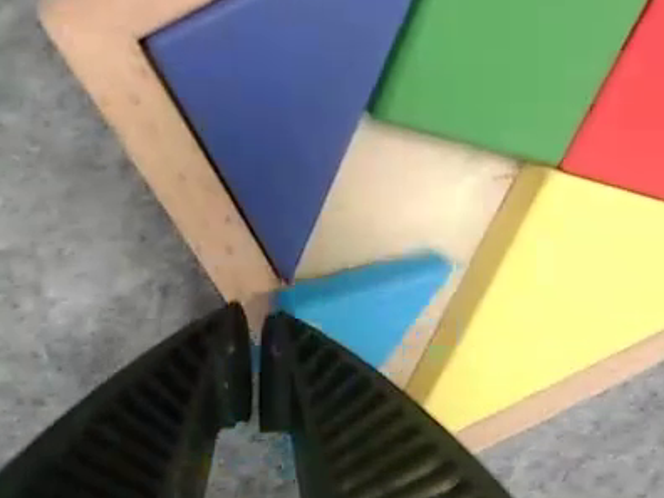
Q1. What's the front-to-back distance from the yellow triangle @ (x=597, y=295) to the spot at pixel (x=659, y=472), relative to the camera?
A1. around 52mm

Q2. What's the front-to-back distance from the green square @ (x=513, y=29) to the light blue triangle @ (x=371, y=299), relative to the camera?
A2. around 21mm

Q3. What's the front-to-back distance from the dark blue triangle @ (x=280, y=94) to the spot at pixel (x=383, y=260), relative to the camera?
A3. around 29mm

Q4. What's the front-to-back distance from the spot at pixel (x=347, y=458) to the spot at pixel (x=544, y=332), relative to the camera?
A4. around 60mm

